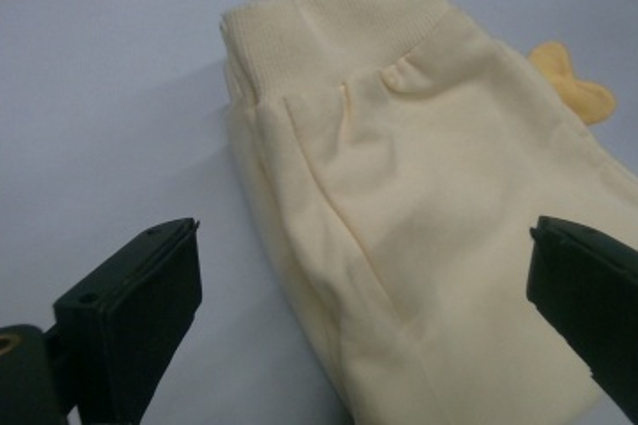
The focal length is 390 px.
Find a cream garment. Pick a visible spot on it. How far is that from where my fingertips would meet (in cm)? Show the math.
Where the fingertips would meet: pixel (357, 238), depth ≈ 11.4 cm
Cream garment: pixel (412, 144), depth ≈ 14.8 cm
Forward = object depth − fingertip depth = 14.8 − 11.4 = 3.4 cm
Right of the fingertips ≈ 2.4 cm
Down from the fingertips ≈ -3.4 cm
Straight-line distance = √(forward² + right² + down²) = √(3.4² + 2.4² + (-3.4)²) = 5.4 cm
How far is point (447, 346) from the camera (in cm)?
12.3
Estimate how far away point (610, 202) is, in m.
0.16
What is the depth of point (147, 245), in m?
0.08
